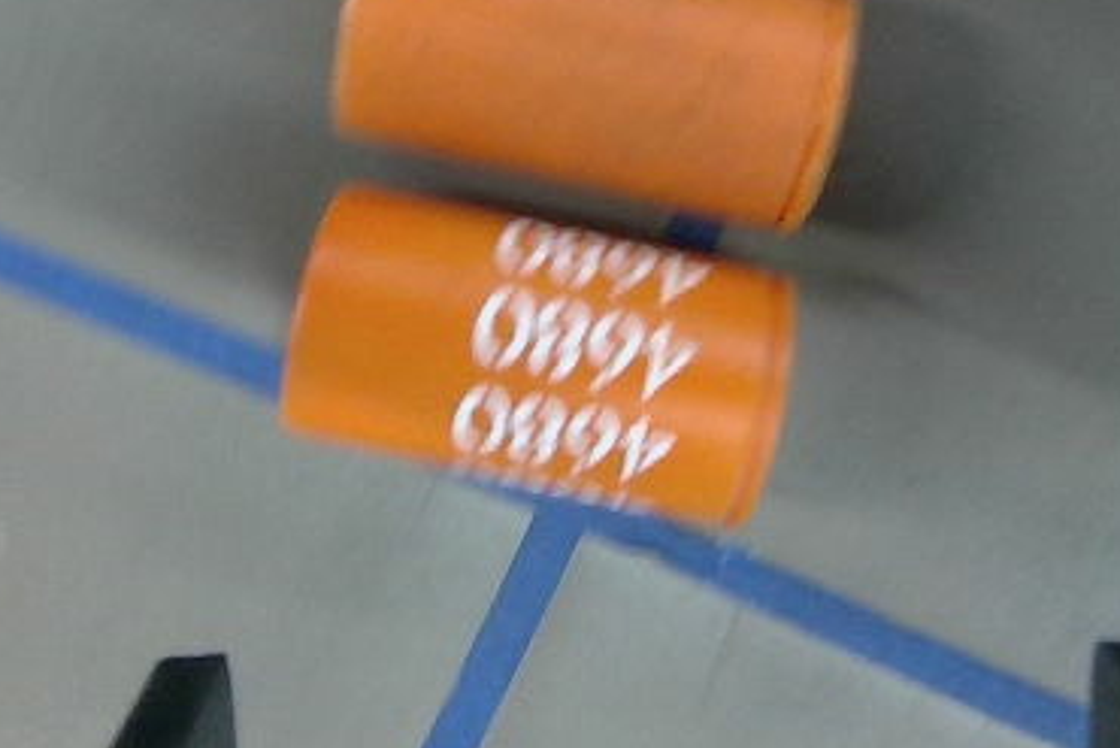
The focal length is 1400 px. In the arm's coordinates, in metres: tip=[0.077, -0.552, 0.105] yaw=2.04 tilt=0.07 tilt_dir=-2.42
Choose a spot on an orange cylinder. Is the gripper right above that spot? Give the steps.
Orange cylinder: pixel (522, 37)
Spot straight below the gripper: (628, 509)
Offset right in the picture ≈ -0.015 m
Offset up in the picture ≈ 0.078 m
Picture right, in the arm's axes = (cos(yaw), sin(yaw)) = (cos(2.04), sin(2.04)) = (-0.452, 0.892)
Picture up, in the arm's axes = (-sin(yaw), cos(yaw)) = (-0.892, -0.452)
Move = offset right · picture right + offset up · picture up = -0.015 · (-0.452, 0.892) + 0.078 · (-0.892, -0.452) = (-0.063, -0.049) m
New position = tip + move = (0.077, -0.552) + (-0.063, -0.049) = (0.014, -0.601) m
Distance to move = √((-0.063)² + (-0.049)²) = 0.080 m
Lined up (within 0.02 m)? 0.080 ≥ 0.02, so no
